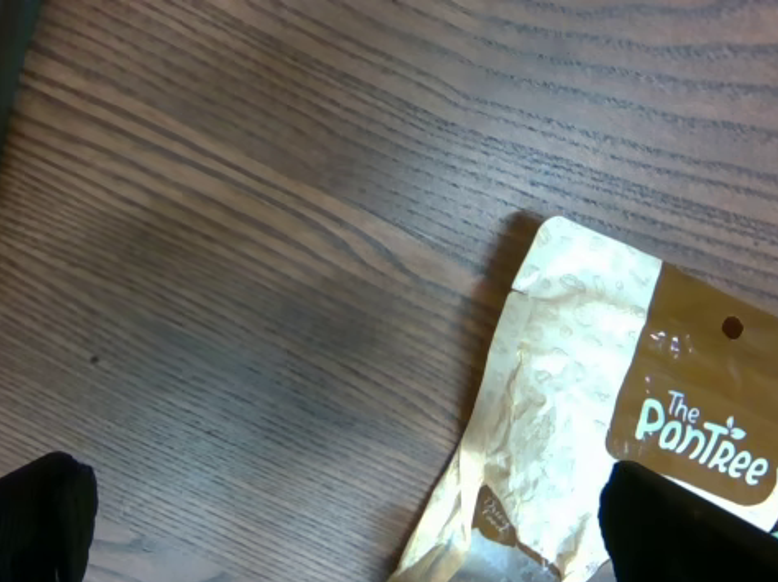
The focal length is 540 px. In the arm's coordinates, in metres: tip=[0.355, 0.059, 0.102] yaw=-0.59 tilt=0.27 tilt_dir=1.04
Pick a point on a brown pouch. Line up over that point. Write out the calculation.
Brown pouch: pixel (647, 374)
Spot straight below the gripper: (344, 331)
Error right in the picture ≈ 0.100 m
Error up in the picture ≈ -0.005 m
Picture right, in the arm's axes = (cos(yaw), sin(yaw)) = (cos(-0.59), sin(-0.59)) = (0.831, -0.556)
Picture up, in the arm's axes = (-sin(yaw), cos(yaw)) = (0.556, 0.831)
Move = error right · picture right + error up · picture up = 0.100 · (0.831, -0.556) + (-0.005) · (0.556, 0.831) = (0.080, -0.060) m
Target = tip + move = (0.355, 0.059) + (0.080, -0.060) = (0.435, -0.001) m
Distance to move = √(0.080² + (-0.060)²) = 0.100 m
Lined up before the move (within 0.02 m)? 0.100 ≥ 0.02, so no
